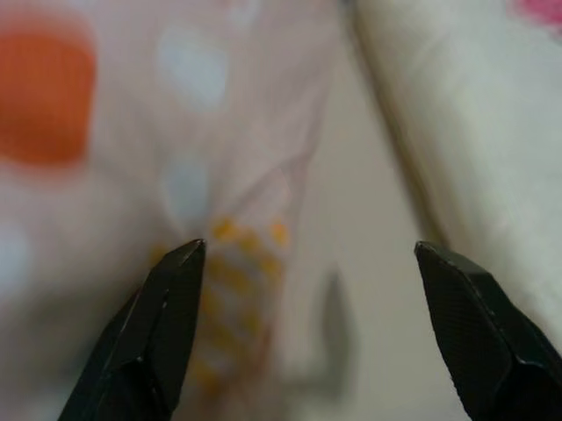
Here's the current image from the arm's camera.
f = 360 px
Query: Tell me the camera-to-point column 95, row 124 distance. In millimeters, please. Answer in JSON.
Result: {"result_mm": 87}
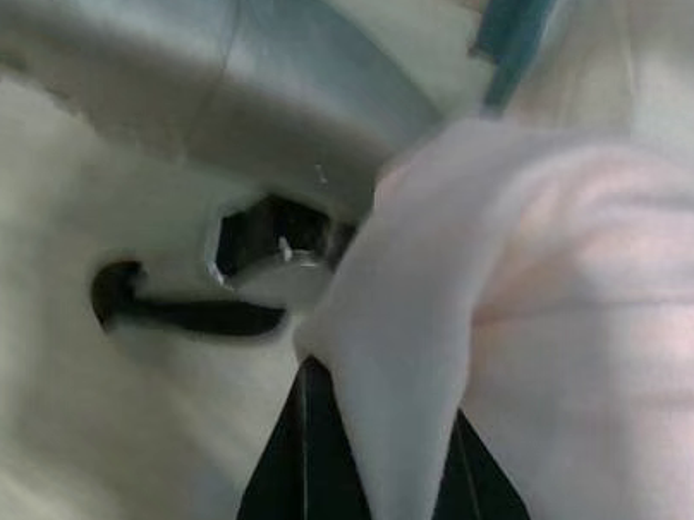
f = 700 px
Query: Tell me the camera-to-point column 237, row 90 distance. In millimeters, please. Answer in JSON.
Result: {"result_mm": 264}
